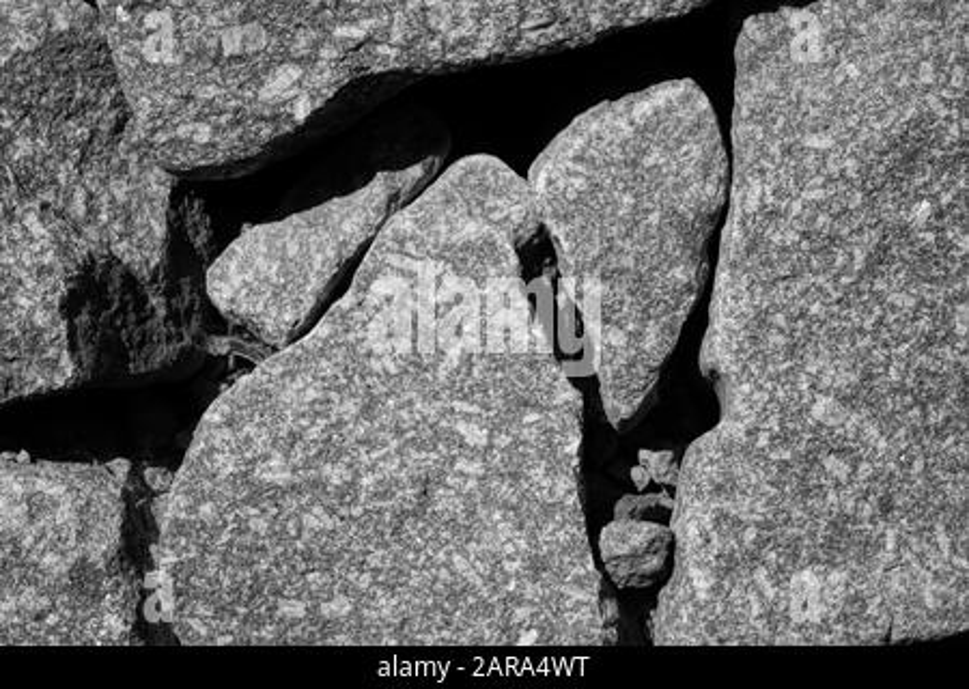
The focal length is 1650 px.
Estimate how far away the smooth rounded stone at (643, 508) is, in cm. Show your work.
Edges: (613, 506), (673, 506)
Real size ≈ 9.5 cm
Size in pixels = 673 − 613 = 60 px
Distance = focal length × real size / size in pixels = 1650 × 9.5 / 60 = 261.2 cm
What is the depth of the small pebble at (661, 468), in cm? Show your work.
Edges: (638, 460), (679, 460)
Real size ≈ 6.7 cm
Size in pixels = 679 − 638 = 41 px
Distance = focal length × real size / size in pixels = 1650 × 6.7 / 41 = 269.6 cm
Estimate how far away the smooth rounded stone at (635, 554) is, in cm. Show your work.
Edges: (597, 545), (673, 545)
Real size ≈ 11.7 cm
Size in pixels = 673 − 597 = 76 px
Distance = focal length × real size / size in pixels = 1650 × 11.7 / 76 = 254.0 cm
